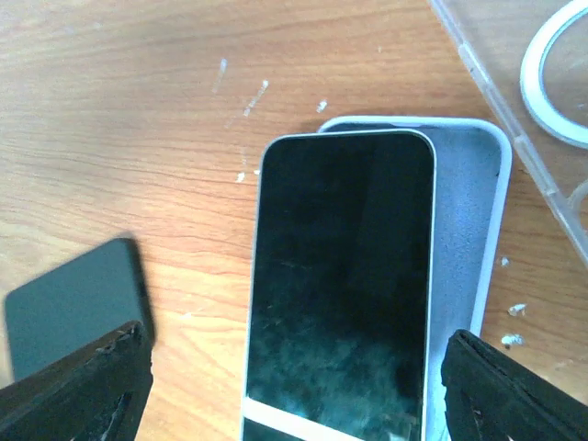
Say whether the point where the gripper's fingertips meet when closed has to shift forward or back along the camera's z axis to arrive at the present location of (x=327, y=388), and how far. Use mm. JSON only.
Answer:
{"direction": "forward", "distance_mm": 39}

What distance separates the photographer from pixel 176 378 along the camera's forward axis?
0.198 m

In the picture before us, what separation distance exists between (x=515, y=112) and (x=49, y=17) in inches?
13.41

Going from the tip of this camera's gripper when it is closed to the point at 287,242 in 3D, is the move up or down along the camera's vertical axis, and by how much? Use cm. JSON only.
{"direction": "up", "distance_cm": 2.3}

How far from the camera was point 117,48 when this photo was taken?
241mm

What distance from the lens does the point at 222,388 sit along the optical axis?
18.3cm

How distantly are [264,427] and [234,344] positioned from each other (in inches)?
1.85

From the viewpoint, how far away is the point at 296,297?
142mm

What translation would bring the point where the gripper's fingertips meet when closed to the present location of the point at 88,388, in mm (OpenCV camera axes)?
(-42, 1, -25)

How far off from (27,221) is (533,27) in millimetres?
345

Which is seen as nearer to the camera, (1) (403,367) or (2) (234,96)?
(1) (403,367)

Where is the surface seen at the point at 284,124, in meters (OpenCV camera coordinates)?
(-0.005, -0.046, 0.174)

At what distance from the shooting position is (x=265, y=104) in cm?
18.0

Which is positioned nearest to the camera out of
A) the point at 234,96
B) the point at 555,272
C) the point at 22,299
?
the point at 555,272

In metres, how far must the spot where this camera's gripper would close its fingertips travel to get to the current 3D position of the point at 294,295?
0.046

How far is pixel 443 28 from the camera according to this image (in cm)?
14.2

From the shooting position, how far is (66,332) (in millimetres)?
236

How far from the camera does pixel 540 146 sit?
12.3 centimetres

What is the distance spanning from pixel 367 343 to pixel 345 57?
4.79 inches

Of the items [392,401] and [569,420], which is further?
[392,401]

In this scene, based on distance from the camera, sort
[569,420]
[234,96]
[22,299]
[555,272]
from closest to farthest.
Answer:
[569,420]
[555,272]
[234,96]
[22,299]

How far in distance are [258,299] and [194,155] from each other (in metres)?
0.096

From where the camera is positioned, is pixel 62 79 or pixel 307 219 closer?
pixel 307 219

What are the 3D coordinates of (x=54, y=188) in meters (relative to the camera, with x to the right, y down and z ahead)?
(-0.180, -0.023, 0.267)

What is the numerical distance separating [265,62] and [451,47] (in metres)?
0.088

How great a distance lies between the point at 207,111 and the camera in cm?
19.9

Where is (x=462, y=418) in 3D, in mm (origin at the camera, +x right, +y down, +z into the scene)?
(41, 49, 86)
